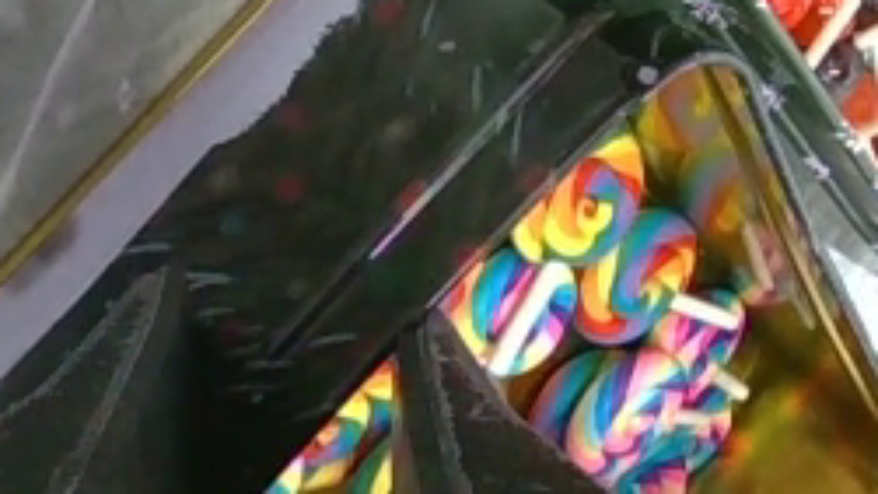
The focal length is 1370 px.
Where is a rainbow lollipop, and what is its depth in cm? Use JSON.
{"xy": [575, 222], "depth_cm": 21.7}
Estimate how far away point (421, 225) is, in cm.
13.9
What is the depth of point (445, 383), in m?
0.11
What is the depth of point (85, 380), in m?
0.11
